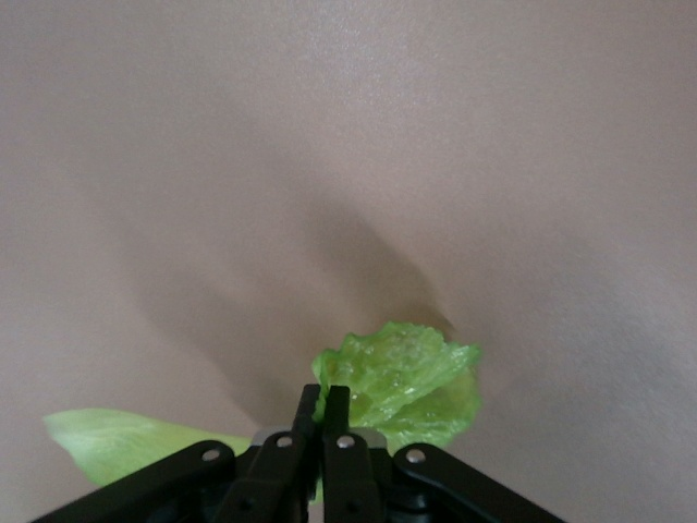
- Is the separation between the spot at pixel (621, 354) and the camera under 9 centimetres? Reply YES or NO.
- NO
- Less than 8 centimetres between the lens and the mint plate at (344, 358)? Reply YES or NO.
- The camera can't see the mint plate from here.
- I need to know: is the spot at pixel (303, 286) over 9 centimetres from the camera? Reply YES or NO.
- YES
